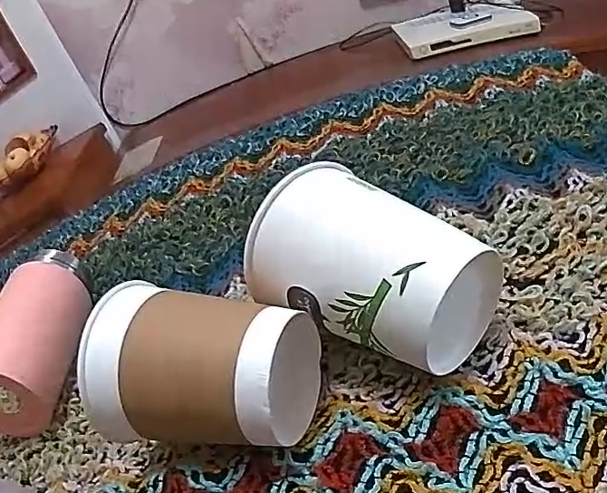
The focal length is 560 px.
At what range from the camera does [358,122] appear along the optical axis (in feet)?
1.361

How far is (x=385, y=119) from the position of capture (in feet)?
1.326

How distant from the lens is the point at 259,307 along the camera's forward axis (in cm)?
20.9

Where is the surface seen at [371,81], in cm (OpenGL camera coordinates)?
(13.6, 38.2, -123.2)

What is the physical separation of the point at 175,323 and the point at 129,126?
160.3 cm

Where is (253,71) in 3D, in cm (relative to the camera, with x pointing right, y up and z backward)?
(-16.1, 52.6, -160.3)

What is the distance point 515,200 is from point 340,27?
4.550 feet

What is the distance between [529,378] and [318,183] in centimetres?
11.3

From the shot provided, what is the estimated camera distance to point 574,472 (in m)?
0.161

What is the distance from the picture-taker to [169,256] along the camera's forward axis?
1.210 feet

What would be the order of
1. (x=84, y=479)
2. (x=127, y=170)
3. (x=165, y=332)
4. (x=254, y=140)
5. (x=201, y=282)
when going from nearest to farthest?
(x=165, y=332) < (x=84, y=479) < (x=201, y=282) < (x=254, y=140) < (x=127, y=170)

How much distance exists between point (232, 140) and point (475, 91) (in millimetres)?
200

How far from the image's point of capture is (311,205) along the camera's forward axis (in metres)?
0.220

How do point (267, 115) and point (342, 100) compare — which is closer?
point (342, 100)

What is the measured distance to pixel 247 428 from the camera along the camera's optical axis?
0.191 m

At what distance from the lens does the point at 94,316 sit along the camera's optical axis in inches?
8.51

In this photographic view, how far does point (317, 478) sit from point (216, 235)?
0.201m

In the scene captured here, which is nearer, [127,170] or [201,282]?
[201,282]

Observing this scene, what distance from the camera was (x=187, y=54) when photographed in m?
1.559

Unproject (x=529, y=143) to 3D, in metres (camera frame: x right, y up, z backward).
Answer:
(0.129, 0.068, -0.316)

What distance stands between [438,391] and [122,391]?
0.405 ft

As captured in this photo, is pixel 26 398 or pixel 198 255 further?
pixel 198 255

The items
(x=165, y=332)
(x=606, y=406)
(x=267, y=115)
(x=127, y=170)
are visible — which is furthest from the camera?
(x=127, y=170)
